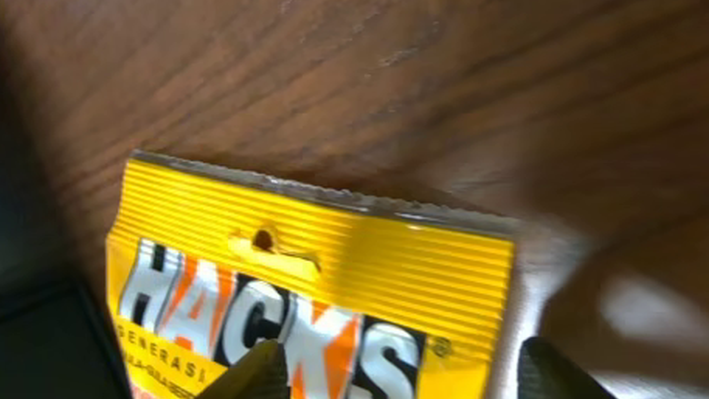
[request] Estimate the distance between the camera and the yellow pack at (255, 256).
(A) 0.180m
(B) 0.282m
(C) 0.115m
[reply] C
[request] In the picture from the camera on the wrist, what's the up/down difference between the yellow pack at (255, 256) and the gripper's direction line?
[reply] 0.010m up.
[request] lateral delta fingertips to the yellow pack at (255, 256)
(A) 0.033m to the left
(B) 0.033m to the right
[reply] A
